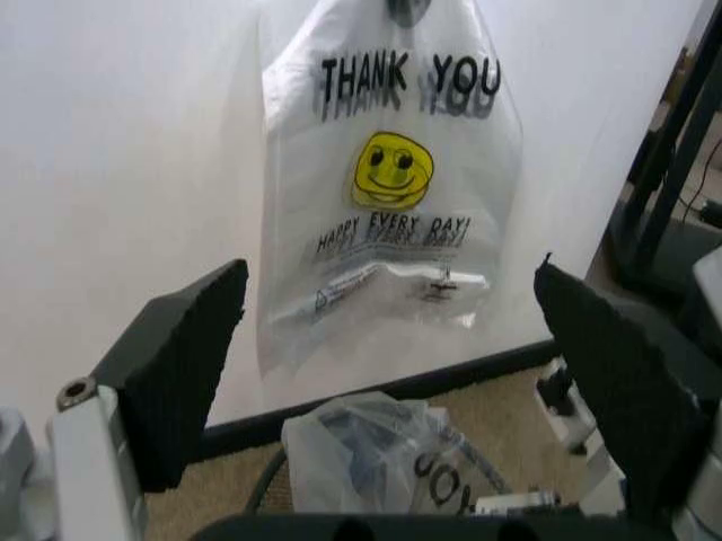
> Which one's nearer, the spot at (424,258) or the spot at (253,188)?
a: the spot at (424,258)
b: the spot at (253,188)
b
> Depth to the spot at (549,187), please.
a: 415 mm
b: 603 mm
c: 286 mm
b
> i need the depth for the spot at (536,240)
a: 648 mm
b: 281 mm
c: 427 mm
a
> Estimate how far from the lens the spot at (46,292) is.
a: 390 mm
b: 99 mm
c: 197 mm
a
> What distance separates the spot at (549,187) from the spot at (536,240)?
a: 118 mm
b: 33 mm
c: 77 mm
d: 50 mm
c
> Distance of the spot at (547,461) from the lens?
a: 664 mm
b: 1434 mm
a
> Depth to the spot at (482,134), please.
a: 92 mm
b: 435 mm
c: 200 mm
b
